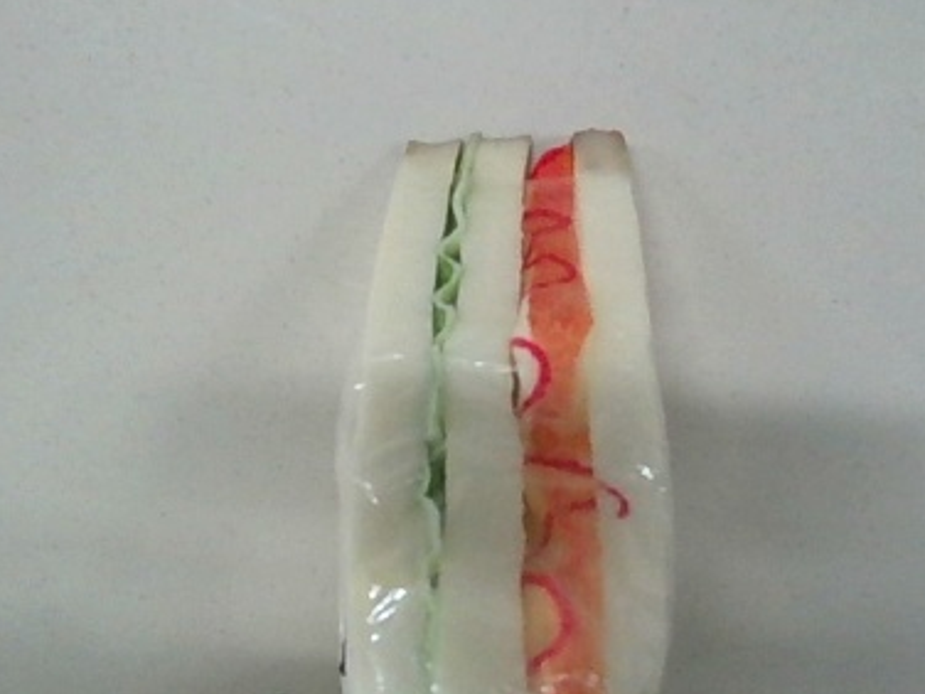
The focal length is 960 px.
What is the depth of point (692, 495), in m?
0.22
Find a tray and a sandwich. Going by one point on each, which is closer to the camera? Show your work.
Tray: at (116, 198), depth: about 20.1 cm
Sandwich: at (508, 518), depth: about 14.7 cm
Comparison: 14.7 < 20.1
Closer to the camera: sandwich
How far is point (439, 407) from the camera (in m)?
0.16
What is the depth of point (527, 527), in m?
0.15
